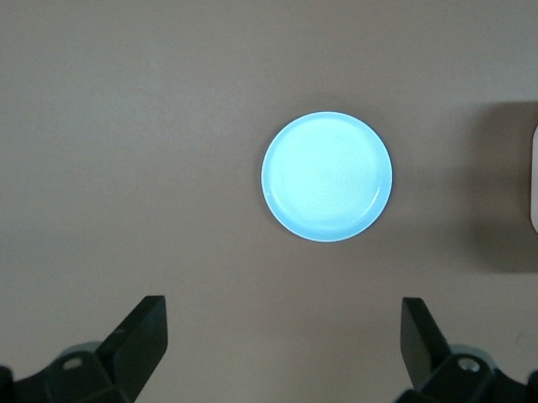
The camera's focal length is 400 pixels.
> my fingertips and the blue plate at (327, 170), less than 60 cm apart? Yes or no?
Yes
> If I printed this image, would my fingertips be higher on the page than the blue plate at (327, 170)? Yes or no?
No
